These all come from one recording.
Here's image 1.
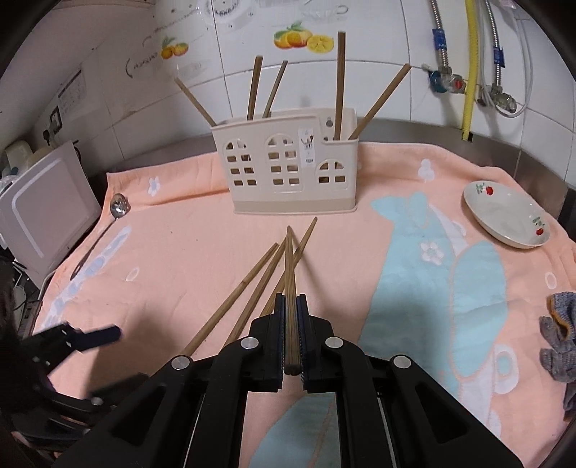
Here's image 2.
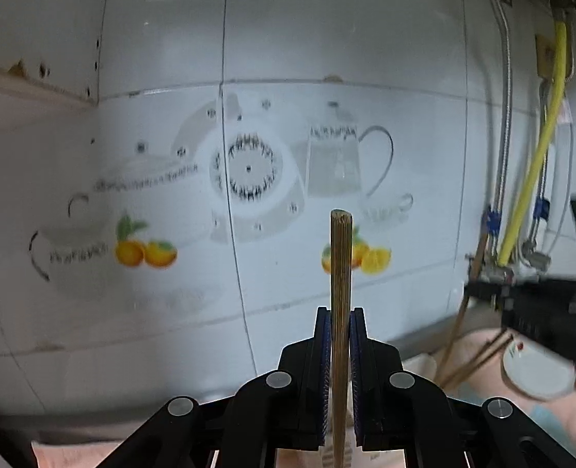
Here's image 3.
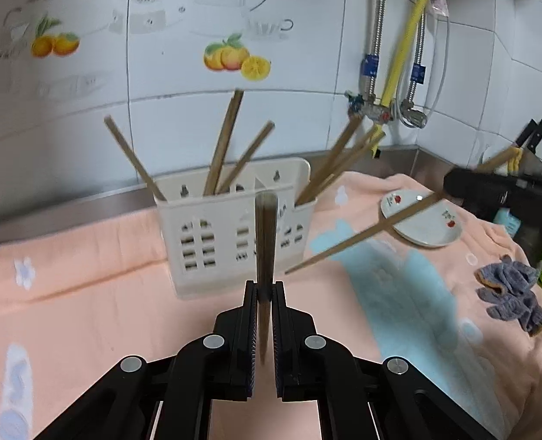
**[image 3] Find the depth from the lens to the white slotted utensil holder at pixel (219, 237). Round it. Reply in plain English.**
Roughly 11 in from the viewpoint.

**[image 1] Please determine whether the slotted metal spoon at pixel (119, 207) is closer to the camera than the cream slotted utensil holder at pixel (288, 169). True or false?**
false

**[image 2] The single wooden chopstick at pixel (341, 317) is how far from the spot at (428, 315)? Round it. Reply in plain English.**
Roughly 17 in in a straight line.

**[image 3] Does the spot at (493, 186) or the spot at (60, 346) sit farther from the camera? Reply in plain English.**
The spot at (60, 346), I'd say.

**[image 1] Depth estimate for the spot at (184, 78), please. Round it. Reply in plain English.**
Around 12 in.

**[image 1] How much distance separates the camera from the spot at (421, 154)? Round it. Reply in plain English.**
13 in or so.

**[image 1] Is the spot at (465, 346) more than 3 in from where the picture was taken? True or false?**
true

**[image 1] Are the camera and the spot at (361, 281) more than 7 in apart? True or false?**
true

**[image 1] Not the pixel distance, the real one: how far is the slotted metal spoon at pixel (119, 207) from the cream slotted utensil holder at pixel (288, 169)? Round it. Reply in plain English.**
The distance is about 17 in.

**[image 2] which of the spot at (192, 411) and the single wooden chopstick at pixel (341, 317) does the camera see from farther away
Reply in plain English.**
The single wooden chopstick at pixel (341, 317) is deeper.

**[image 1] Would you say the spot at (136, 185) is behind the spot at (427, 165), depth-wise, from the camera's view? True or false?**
true

